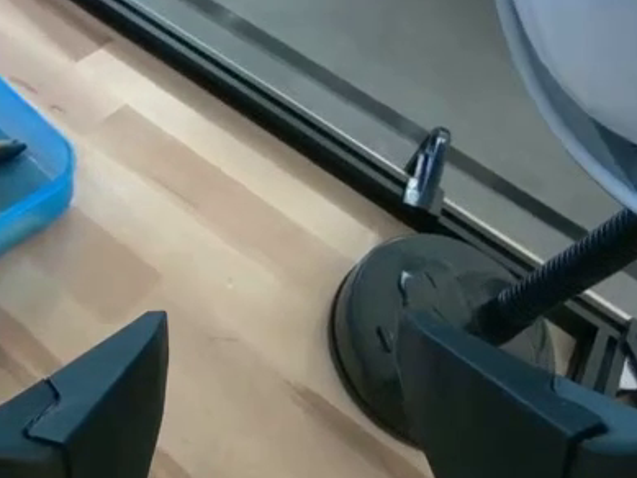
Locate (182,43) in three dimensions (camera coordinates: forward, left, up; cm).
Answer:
(40.1, 10.5, 15.0)

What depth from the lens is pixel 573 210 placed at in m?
1.909

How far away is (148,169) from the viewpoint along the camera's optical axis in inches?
13.43

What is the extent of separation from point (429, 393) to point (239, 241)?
0.246 metres

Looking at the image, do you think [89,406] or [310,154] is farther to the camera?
[310,154]

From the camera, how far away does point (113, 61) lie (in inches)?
15.21

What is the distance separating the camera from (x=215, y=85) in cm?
39.4

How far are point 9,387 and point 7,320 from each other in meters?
0.037

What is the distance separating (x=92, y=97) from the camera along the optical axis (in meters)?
0.362

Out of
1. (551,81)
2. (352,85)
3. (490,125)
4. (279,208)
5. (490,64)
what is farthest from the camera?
(490,64)

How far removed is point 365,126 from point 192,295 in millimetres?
1521

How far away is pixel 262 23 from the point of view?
1.984 m

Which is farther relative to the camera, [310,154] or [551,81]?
[310,154]

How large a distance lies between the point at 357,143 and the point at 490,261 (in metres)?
0.124

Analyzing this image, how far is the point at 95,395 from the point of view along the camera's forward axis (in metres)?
0.065

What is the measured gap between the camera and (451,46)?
2237 millimetres

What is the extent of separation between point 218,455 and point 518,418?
0.218 m

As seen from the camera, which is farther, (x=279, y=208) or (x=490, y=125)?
(x=490, y=125)

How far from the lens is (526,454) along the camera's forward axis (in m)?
0.072

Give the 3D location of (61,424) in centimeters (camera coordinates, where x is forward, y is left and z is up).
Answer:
(5.8, 3.0, -2.2)

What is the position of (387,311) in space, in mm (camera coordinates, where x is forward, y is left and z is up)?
(301, -36, -40)

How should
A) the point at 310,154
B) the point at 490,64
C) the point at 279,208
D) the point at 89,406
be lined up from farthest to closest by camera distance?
1. the point at 490,64
2. the point at 310,154
3. the point at 279,208
4. the point at 89,406

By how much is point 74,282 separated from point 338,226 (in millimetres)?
170
